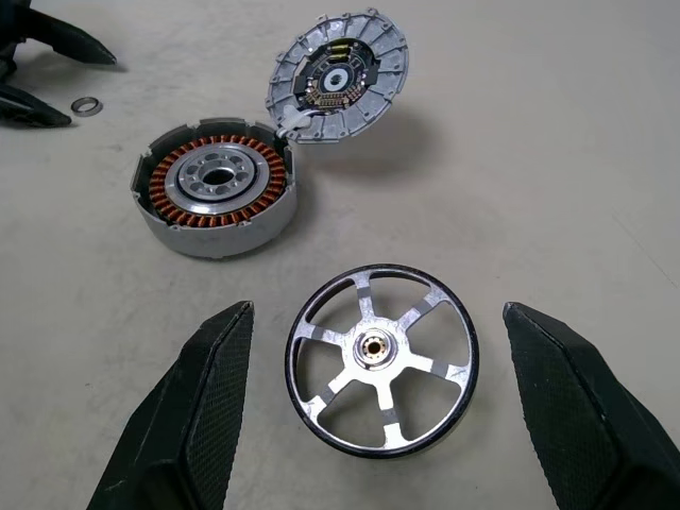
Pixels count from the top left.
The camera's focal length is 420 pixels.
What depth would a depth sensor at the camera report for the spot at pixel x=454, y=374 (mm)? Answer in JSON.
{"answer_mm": 138}
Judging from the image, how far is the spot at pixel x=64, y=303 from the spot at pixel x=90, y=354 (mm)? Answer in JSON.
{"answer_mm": 31}
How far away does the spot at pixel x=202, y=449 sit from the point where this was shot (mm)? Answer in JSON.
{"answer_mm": 68}
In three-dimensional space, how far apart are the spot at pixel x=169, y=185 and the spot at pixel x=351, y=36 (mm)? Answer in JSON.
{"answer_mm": 125}
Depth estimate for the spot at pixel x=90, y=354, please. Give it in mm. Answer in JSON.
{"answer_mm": 171}
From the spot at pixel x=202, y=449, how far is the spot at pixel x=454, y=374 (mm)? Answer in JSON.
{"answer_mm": 93}
